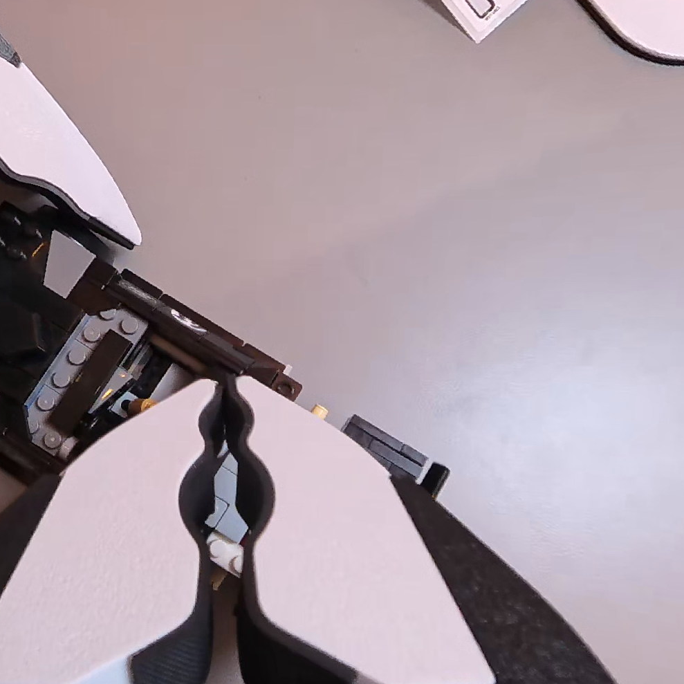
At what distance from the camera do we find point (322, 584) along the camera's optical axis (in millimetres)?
73

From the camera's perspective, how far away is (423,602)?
2.87 inches

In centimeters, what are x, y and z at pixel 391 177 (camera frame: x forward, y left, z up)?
(21.2, -1.4, 5.3)

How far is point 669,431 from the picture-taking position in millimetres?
202

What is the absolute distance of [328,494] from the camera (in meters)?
0.091

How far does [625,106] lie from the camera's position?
0.232 metres

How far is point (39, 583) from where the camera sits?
6.5 centimetres

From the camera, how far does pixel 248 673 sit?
0.069 m

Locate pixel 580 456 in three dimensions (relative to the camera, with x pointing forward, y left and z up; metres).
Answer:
(0.195, -0.073, -0.040)

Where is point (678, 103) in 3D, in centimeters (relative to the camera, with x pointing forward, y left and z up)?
(23.5, -11.0, 7.7)

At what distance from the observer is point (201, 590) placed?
2.70 inches

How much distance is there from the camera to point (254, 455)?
3.85 inches
